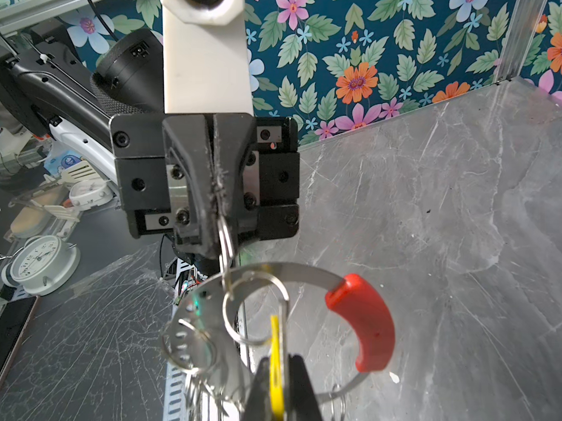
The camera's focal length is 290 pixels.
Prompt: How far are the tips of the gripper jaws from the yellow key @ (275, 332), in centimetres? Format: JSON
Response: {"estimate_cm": 1.7}

